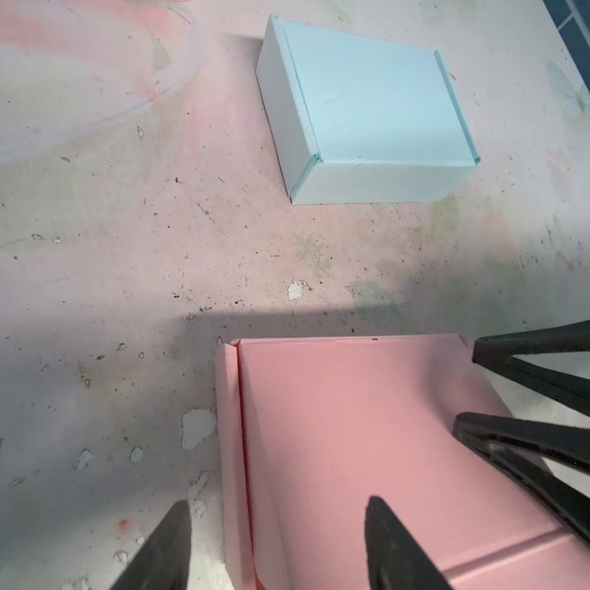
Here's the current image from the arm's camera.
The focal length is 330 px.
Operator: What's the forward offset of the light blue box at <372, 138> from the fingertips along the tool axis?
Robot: Something like 8in.
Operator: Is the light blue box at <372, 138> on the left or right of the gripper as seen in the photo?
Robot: For the light blue box at <372, 138>, it's right.
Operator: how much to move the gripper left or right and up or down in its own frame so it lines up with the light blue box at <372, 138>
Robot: Move 3in to the right and 4in up.
